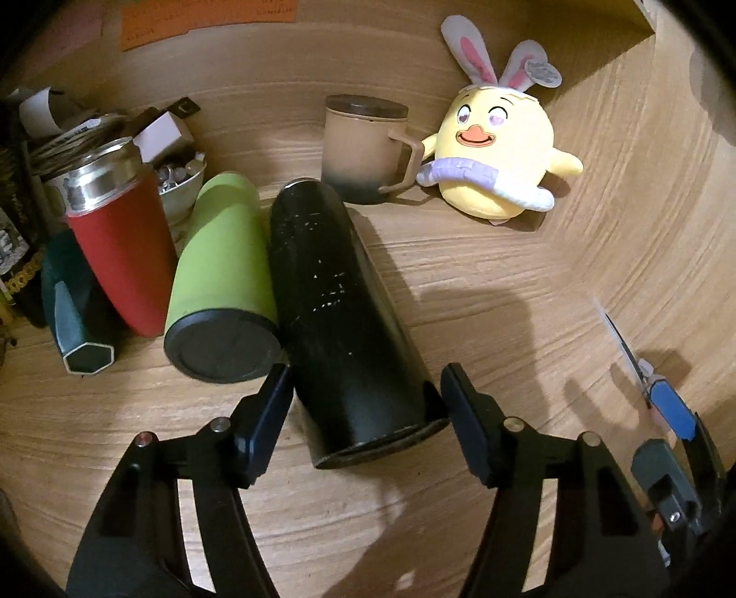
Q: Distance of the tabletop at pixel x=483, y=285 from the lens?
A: 0.248m
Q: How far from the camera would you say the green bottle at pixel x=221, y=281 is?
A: 0.123m
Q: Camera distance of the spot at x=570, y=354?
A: 0.203m
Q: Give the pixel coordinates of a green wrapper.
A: green wrapper not found
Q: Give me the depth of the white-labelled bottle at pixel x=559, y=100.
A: not found
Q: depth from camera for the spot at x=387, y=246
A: 0.265m
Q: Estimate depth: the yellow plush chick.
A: 0.248m
